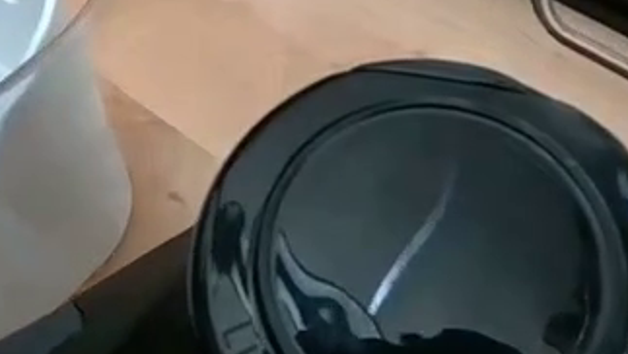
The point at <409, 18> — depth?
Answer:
Close to 20.3 centimetres.
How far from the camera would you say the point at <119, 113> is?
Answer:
19.3 centimetres.
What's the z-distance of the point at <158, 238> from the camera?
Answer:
Around 17.4 centimetres.
